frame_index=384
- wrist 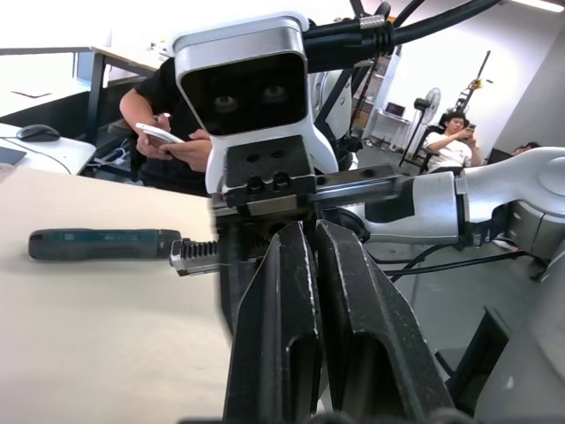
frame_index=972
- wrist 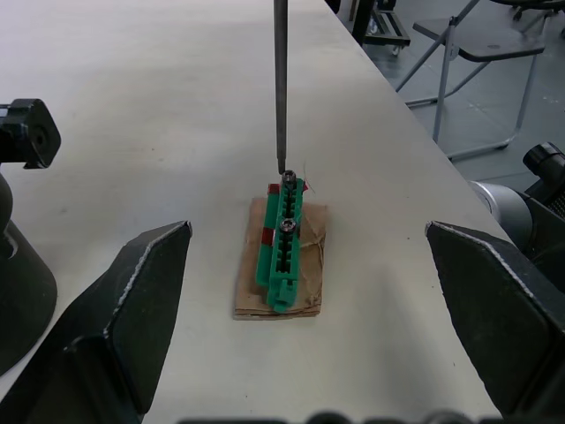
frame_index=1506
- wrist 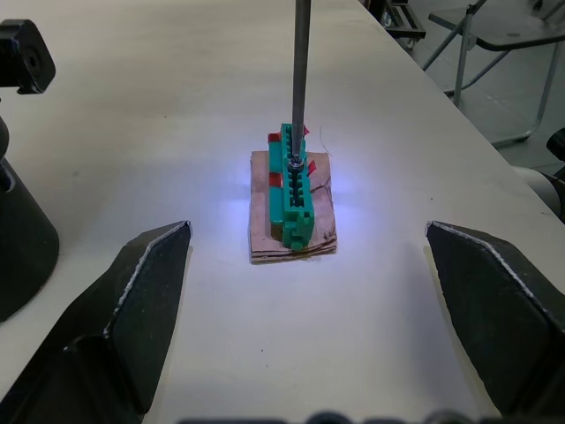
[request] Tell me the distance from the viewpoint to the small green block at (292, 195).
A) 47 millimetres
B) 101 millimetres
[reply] B
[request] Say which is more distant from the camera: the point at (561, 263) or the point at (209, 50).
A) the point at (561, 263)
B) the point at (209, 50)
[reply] B
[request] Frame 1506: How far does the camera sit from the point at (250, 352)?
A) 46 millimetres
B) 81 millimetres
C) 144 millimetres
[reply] B
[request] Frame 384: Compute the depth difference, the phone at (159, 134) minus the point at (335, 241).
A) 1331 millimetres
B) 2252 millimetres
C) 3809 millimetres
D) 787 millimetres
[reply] D
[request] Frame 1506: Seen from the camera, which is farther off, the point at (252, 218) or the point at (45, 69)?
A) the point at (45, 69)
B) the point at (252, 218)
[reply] B
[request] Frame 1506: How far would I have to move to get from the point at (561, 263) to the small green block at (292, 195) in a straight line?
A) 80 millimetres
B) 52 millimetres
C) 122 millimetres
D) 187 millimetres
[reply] A
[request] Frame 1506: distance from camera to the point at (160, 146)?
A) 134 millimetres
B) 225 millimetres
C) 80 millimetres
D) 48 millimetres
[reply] A
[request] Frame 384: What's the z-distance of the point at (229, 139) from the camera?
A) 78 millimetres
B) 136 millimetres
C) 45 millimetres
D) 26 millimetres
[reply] B
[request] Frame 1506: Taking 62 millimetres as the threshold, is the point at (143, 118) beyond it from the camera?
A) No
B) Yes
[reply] B
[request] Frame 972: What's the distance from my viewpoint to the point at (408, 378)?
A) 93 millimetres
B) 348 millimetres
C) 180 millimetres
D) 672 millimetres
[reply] A
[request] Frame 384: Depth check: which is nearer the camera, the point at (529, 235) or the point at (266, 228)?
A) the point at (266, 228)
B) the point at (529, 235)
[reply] A
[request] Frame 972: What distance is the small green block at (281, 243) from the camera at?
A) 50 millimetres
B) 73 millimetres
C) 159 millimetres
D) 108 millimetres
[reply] D
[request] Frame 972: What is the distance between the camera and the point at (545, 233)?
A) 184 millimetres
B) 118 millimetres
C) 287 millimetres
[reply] C
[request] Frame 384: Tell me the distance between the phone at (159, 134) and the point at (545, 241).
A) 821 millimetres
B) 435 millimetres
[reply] A
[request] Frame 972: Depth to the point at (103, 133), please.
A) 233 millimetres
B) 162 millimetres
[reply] B
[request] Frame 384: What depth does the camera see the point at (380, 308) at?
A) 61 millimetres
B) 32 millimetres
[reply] A
